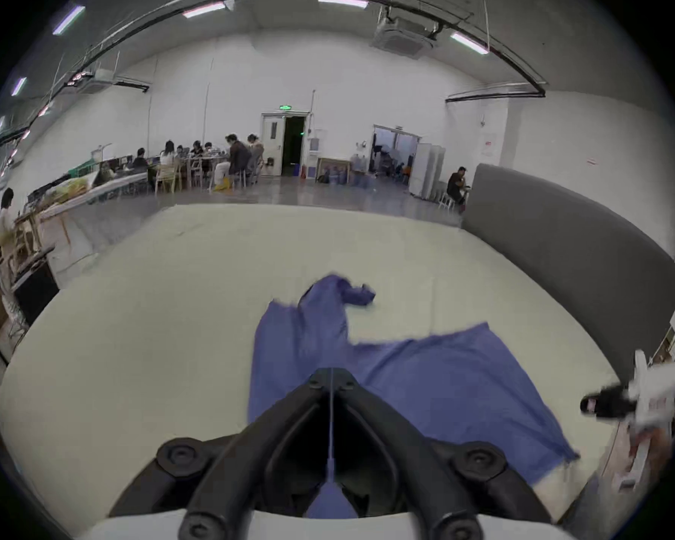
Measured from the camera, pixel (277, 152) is 6.1 metres away.
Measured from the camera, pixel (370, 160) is 6.6 metres away.
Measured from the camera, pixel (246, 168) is 4.2 metres away.
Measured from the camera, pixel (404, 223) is 1.2 metres away.
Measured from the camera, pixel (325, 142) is 6.1 metres away.
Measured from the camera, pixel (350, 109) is 5.6 metres away.
